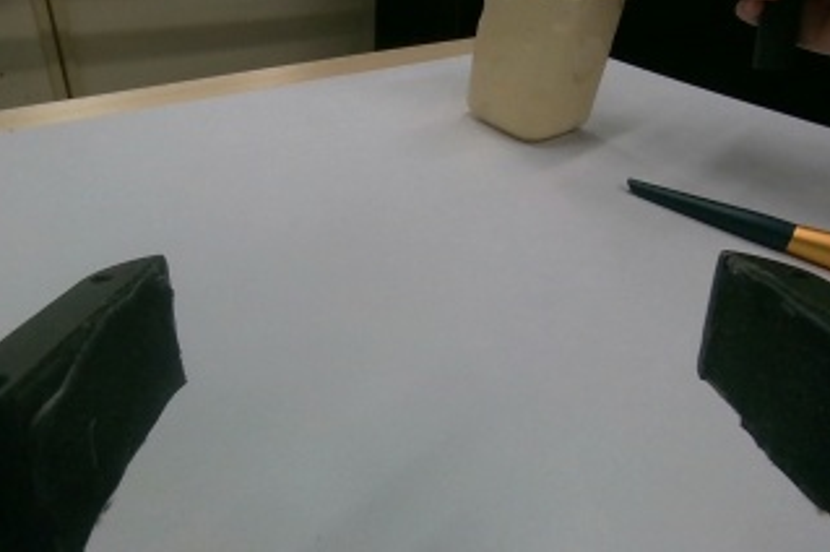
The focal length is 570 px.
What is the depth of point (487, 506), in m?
0.186
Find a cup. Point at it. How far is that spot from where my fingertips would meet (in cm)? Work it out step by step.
Where the fingertips would meet: at (431, 277), depth: about 11.4 cm
Cup: at (542, 50), depth: about 39.2 cm
Forward = object depth - fingertip depth = 39.2 - 11.4 = 27.8 cm
Right of the fingertips: about 10.1 cm
Down from the fingertips: about -13.9 cm
Straight-line distance = sqrt(forward^2 + right^2 + down^2) = sqrt(27.8^2 + 10.1^2 + (-13.9)^2) = 32.7 cm
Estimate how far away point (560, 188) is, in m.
0.378
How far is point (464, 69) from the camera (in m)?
0.573
